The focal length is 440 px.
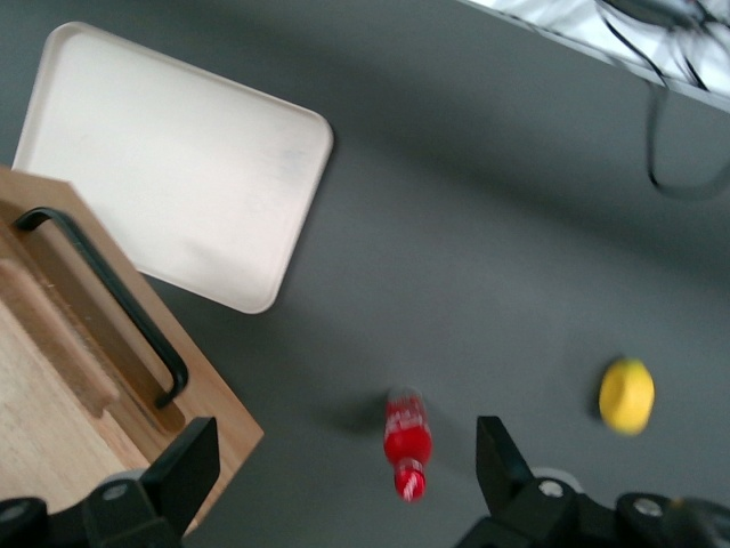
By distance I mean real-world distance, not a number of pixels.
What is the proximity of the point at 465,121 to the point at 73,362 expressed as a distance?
476 mm

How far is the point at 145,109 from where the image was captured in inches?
22.15

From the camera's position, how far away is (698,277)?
54.8 cm

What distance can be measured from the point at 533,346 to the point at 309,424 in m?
0.313

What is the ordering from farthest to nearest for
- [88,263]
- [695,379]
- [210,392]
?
[695,379], [210,392], [88,263]

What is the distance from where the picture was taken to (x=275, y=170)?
0.561 metres

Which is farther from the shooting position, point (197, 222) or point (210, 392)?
point (197, 222)

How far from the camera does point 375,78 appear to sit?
54.5 centimetres

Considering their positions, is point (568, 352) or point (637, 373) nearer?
point (637, 373)

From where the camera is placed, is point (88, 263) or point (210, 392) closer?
point (88, 263)

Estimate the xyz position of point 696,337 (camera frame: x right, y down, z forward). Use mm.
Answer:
(415, 80, 555)

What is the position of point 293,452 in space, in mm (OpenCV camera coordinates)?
(-104, 243, 596)

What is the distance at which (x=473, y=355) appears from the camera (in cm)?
57.1

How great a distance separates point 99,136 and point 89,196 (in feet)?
0.263

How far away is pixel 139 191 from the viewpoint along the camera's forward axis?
0.573 metres

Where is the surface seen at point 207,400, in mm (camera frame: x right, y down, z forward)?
(-140, 107, 374)

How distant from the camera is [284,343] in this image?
583 mm

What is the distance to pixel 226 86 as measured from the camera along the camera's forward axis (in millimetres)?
554

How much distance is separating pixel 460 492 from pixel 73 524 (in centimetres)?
58.1

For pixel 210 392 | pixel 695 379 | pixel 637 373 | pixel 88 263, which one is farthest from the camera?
pixel 695 379

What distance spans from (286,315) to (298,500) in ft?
0.850

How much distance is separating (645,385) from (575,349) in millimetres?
85

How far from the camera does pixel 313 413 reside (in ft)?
1.935
